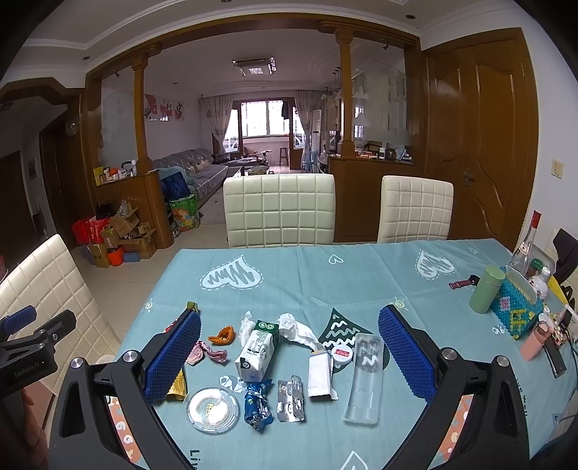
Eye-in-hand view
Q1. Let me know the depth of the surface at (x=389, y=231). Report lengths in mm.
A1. Its depth is about 836 mm.

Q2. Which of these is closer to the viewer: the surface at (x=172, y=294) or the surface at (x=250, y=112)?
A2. The surface at (x=172, y=294) is in front.

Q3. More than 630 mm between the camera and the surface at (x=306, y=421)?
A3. No.

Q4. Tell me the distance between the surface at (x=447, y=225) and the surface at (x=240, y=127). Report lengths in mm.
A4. Close to 5257 mm.

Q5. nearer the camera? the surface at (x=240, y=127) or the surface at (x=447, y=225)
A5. The surface at (x=447, y=225) is the nearer one.

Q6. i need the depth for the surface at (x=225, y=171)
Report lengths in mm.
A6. Somewhere near 4572 mm.

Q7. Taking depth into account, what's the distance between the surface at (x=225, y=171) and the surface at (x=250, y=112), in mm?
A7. ~1739 mm

